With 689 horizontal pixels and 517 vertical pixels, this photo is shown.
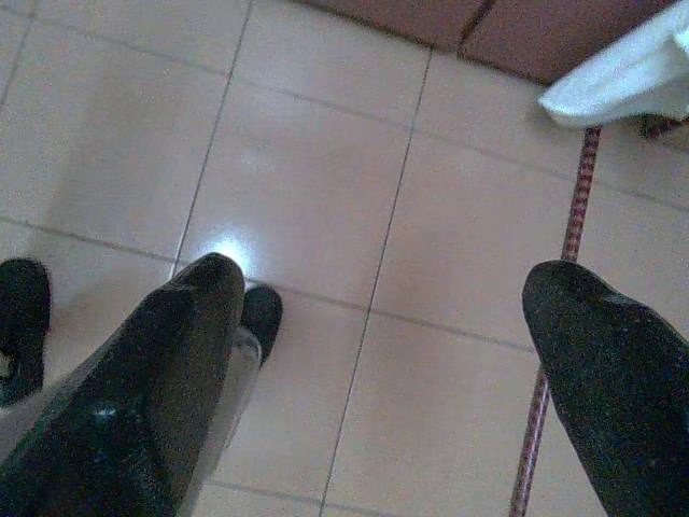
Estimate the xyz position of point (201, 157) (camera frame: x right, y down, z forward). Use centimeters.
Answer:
(-21.9, -14.4, 65.4)

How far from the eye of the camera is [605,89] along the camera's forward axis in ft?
1.880

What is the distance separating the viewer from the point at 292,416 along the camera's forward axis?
65.5 cm

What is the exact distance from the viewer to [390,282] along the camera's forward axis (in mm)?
682

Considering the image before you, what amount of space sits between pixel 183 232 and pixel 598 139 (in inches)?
27.42

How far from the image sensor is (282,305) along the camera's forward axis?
0.661 metres

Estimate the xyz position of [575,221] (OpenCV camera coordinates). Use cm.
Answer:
(38.3, -5.4, 72.7)

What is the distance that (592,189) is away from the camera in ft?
2.408

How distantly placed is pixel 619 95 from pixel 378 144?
33.2 centimetres

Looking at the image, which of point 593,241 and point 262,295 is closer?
point 262,295

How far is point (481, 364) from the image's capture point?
69.6 cm

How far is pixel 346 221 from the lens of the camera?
67.7 cm

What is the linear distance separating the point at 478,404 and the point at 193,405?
2.288 feet

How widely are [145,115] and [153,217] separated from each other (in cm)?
15.3

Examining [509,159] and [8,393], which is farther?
[509,159]

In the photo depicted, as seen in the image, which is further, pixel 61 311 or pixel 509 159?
pixel 509 159

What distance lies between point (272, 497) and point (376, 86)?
653 mm

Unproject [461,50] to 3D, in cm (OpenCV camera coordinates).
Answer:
(18.5, -32.9, 70.1)

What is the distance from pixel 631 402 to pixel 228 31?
2.439ft

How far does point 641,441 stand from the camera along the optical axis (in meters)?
0.062

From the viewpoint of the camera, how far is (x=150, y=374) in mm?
59
